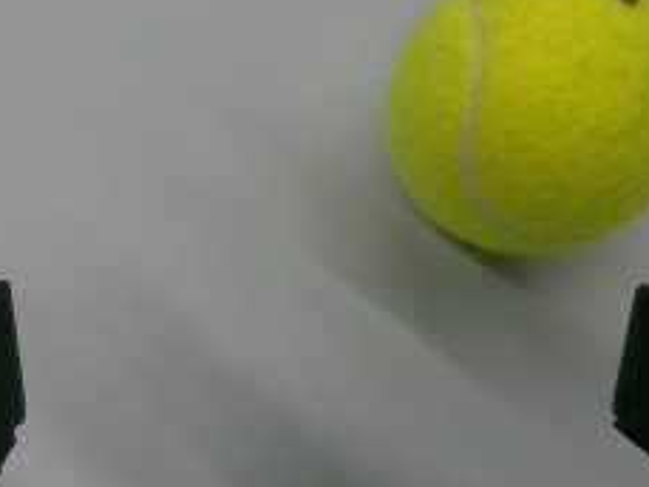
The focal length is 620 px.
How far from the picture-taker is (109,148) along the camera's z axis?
0.176 metres

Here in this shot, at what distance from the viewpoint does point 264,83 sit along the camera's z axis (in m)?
0.188

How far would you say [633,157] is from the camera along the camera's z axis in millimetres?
119

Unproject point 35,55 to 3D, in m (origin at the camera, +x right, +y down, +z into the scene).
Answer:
(-0.091, -0.060, 0.188)

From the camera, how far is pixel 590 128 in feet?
0.380

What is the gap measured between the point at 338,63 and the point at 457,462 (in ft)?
0.392

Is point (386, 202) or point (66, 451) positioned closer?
point (66, 451)

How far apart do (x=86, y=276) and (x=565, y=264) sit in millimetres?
127

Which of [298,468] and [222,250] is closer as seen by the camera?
[298,468]

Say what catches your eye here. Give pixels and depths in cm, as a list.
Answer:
- loose tennis ball (548, 100): 11.6 cm

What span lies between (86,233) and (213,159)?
0.041 metres

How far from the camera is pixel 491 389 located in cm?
15.5

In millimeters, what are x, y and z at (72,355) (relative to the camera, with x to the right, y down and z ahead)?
(-64, 28, 151)

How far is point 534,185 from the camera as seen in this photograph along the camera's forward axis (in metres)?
0.122

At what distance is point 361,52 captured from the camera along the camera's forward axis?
0.640 ft

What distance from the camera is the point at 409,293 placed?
0.536 feet

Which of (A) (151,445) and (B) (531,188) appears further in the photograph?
(A) (151,445)

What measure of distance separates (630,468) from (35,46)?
0.204 meters
